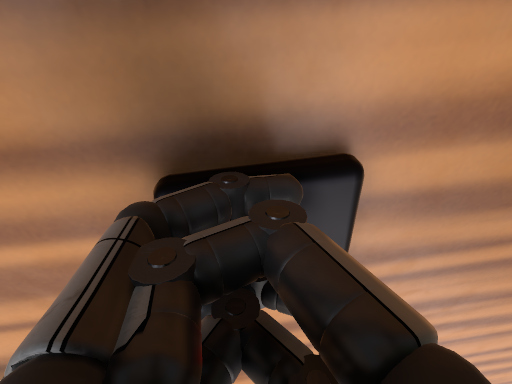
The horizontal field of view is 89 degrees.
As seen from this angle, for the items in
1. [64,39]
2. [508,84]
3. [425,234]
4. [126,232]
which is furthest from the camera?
[425,234]

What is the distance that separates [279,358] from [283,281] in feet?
0.105

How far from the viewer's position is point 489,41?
0.109 metres

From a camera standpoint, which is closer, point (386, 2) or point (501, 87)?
point (386, 2)

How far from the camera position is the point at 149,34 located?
0.306 feet

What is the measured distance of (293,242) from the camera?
0.213ft

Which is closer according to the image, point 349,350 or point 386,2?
point 349,350

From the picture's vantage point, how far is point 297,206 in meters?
0.081

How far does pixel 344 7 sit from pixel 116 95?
0.093m

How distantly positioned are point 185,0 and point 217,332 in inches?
4.37

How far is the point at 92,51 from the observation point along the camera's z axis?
0.094 m

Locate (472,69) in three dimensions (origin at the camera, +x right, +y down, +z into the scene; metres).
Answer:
(0.096, -0.054, 0.115)

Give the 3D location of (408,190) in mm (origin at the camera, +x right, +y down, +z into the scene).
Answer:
(90, -1, 153)

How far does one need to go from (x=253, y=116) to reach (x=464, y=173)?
129 mm

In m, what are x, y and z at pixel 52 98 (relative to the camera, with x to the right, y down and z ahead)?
(-0.079, -0.037, 0.102)

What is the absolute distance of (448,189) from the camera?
15.7cm

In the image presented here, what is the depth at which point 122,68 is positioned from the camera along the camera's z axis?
0.099 metres

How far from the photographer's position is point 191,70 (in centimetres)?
10.2

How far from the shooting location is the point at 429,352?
0.134 feet

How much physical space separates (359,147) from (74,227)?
0.155m

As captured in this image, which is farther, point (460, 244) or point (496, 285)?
point (496, 285)

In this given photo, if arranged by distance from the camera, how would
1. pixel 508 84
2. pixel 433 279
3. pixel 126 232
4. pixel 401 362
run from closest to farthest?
pixel 401 362, pixel 126 232, pixel 508 84, pixel 433 279

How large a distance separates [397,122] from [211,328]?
0.398 feet
